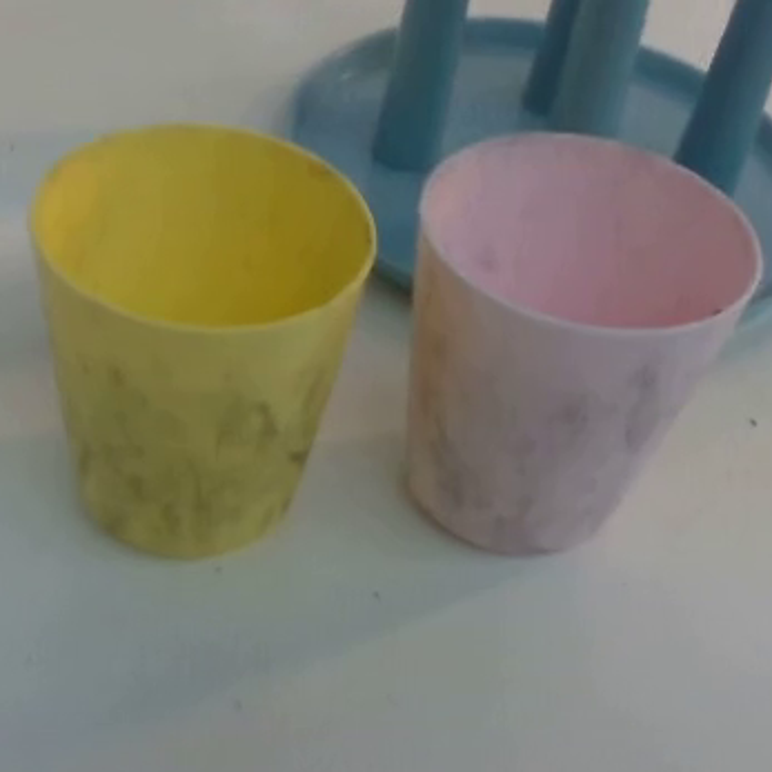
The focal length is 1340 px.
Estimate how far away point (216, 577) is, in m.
0.334
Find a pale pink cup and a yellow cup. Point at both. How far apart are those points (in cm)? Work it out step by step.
Pale pink cup: pixel (586, 272), depth ≈ 34.1 cm
Yellow cup: pixel (205, 254), depth ≈ 33.7 cm
Gap across the image ≈ 9.6 cm
Depth gap = 34.1 - 33.7 = 0.4 cm
Distance = sqrt(gap across the image^2 + depth gap^2) = sqrt(9.6^2 + 0.4^2) = 9.6 cm
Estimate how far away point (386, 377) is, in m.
0.395
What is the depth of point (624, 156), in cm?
32.5
